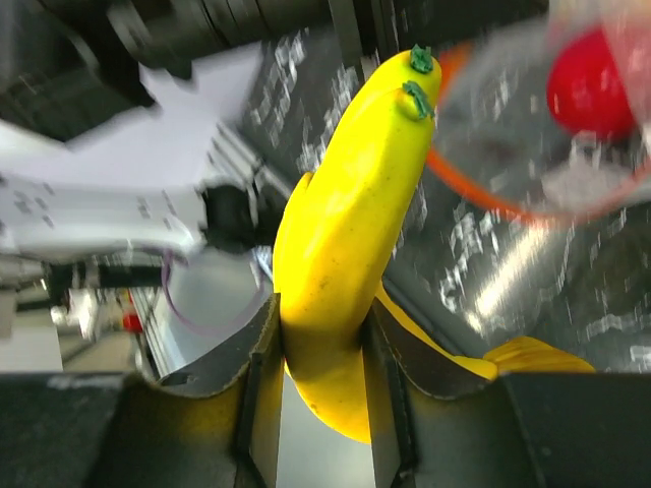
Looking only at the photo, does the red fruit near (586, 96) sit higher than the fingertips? yes
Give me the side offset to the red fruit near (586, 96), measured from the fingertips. 0.176 meters right
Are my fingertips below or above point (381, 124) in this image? below
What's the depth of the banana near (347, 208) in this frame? 0.092 meters
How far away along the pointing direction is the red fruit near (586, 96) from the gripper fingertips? 0.168 meters
